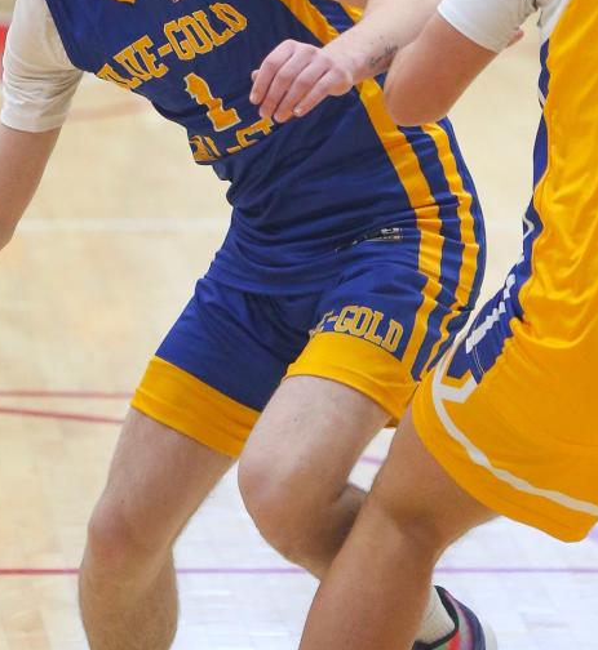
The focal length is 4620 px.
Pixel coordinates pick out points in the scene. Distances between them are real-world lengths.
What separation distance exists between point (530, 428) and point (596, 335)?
208 mm

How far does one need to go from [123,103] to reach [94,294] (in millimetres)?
3591

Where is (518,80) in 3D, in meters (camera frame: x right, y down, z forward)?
(0.78, -0.87, 16.47)

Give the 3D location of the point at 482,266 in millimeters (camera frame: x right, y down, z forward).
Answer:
(310, -99, 7804)

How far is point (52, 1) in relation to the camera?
754 centimetres

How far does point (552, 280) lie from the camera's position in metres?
6.27

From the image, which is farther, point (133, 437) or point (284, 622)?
point (284, 622)

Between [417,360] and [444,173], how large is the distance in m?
0.53

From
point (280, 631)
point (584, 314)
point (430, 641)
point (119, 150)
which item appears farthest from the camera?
point (119, 150)

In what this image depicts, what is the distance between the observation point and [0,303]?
41.2 feet

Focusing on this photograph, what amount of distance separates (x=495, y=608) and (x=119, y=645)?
1.74m

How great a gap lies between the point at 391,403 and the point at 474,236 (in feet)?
2.10

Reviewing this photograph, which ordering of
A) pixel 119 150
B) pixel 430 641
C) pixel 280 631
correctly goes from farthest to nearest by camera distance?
pixel 119 150
pixel 280 631
pixel 430 641

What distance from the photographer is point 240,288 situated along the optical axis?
7.65 m

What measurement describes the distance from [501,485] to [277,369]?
1.28 m

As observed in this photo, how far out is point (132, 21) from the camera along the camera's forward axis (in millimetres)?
7456

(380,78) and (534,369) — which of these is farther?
(380,78)

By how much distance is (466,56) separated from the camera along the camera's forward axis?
20.2ft

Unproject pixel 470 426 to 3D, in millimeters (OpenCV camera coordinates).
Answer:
(235, 139, 6337)

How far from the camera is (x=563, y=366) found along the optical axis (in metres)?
6.21

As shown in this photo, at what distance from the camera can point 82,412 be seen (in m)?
11.1

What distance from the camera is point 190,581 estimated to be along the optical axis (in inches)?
373
